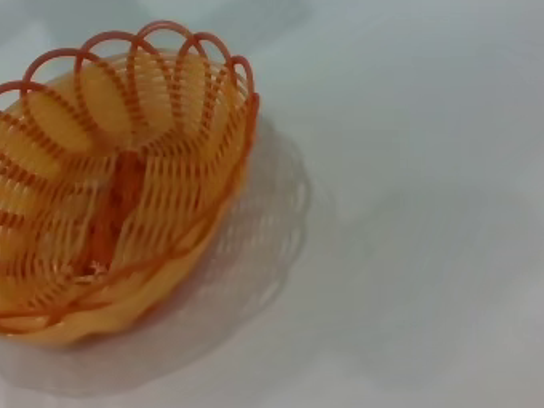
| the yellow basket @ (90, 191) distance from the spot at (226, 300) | 99 mm |
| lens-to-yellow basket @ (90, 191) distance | 454 mm |
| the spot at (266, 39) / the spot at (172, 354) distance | 230 mm |
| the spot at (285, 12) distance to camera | 566 mm |
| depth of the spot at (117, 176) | 459 mm |
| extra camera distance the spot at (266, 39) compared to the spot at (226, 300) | 150 mm |
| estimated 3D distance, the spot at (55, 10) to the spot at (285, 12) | 156 mm |
